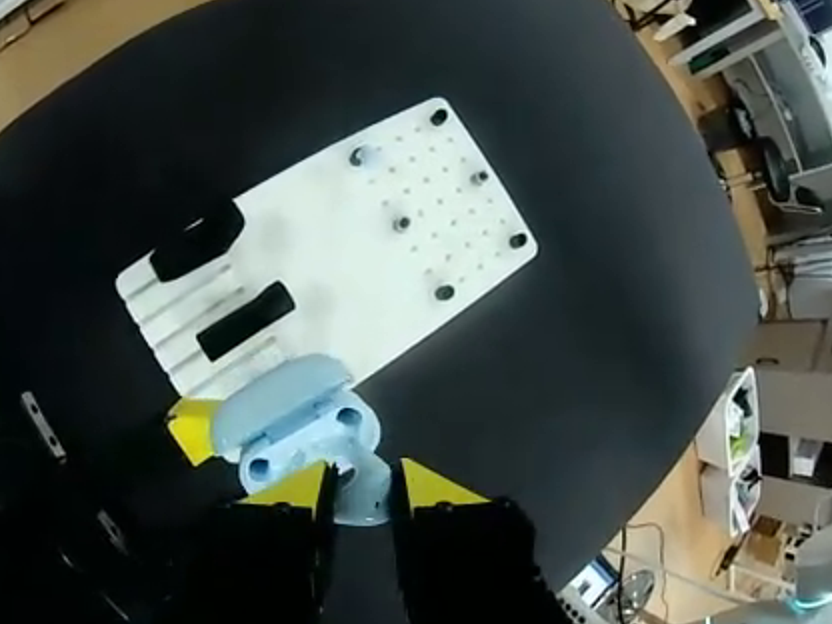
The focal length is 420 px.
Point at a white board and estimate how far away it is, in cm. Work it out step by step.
Position in the image: (323, 235)
Endpoints: (274, 178), (384, 363)
Size in the image = √((384 − 274)² + (363 − 178)²) = 215 px
Real size ≈ 15.6 cm
Distance from the camera = focal length × real size / size in the image = 420 × 15.6 / 215 = 30.5 cm
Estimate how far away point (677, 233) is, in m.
0.40
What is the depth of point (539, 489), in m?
0.34
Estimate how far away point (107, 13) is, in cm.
89.6
